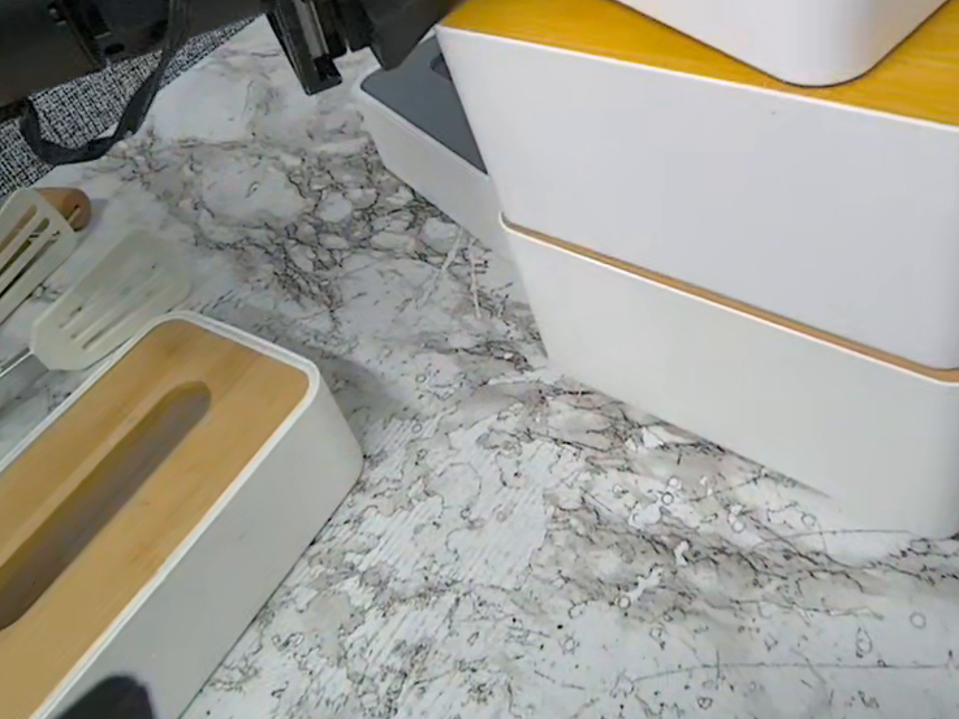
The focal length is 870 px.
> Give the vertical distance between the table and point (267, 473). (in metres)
0.051 metres.
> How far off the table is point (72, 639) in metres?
0.060 metres.
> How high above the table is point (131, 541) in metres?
0.061 metres.
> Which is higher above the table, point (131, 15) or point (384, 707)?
Point (131, 15).
